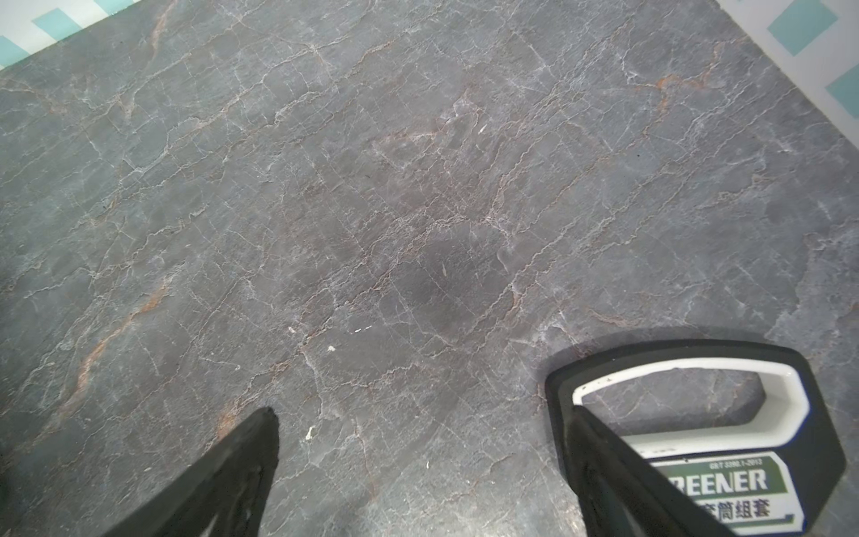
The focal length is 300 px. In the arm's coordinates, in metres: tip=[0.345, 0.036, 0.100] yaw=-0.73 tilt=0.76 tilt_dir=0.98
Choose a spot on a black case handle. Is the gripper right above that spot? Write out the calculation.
Black case handle: at (674, 348)
Going straight down, the gripper lands at: (438, 392)
Offset right in the picture ≈ 0.126 m
Offset up in the picture ≈ 0.023 m
Picture right, in the arm's axes = (cos(yaw), sin(yaw)) = (cos(-0.73), sin(-0.73)) = (0.745, -0.667)
Picture up, in the arm's axes = (-sin(yaw), cos(yaw)) = (0.667, 0.745)
Move = offset right × picture right + offset up × picture up = 0.126 × (0.745, -0.667) + 0.023 × (0.667, 0.745) = (0.109, -0.067) m
Target = tip + move = (0.345, 0.036) + (0.109, -0.067) = (0.454, -0.031) m
Distance to move = √(0.109² + (-0.067)²) = 0.128 m
Lined up (within 0.02 m)? 0.128 ≥ 0.02, so no
